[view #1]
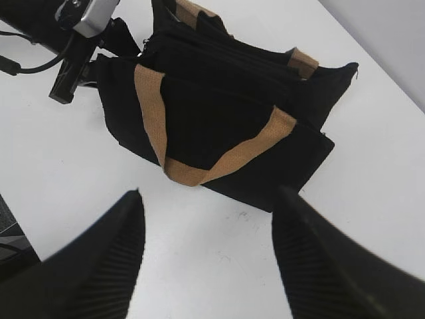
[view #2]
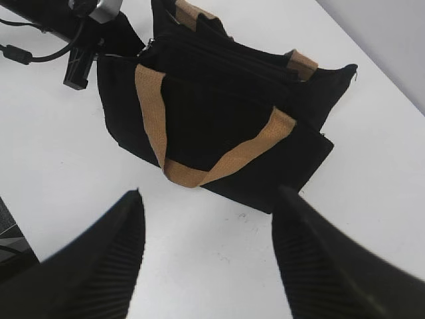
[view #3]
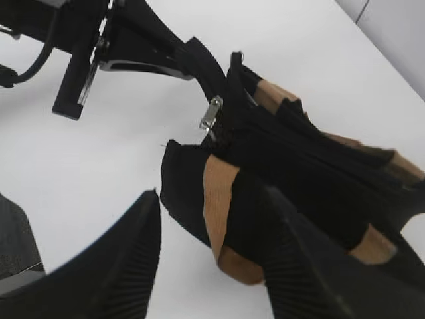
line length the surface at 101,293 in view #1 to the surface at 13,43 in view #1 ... 52.1 centimetres
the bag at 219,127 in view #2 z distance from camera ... 32.0 centimetres
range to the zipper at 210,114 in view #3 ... 26.7 centimetres
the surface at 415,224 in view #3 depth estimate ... 40.8 centimetres
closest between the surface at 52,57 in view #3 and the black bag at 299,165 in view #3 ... the black bag at 299,165 in view #3
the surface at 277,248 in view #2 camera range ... 11.5 centimetres
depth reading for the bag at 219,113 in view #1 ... 30.6 centimetres
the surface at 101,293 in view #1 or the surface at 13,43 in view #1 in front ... the surface at 101,293 in view #1
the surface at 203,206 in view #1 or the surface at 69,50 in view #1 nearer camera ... the surface at 69,50 in view #1
